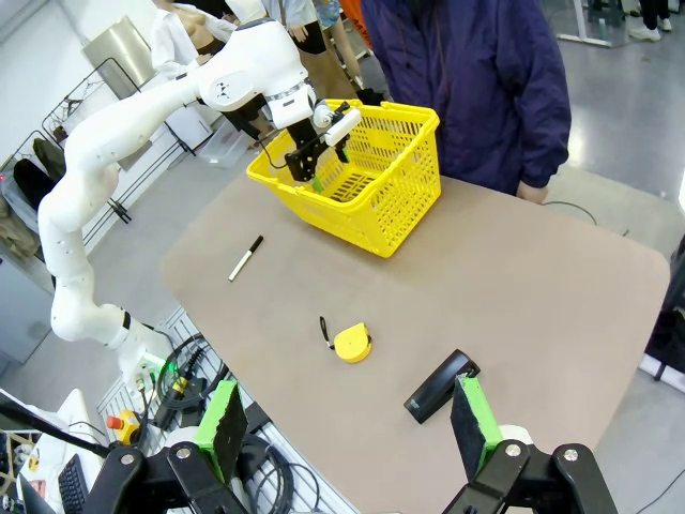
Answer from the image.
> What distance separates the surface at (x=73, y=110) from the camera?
It's about 3.0 m away.
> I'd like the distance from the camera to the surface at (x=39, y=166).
It's 3.0 m away.
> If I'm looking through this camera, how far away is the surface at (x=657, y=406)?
It's 0.9 m away.
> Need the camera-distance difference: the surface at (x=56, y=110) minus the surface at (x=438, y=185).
2.2 m behind.
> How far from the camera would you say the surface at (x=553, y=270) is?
Maybe 0.6 m.
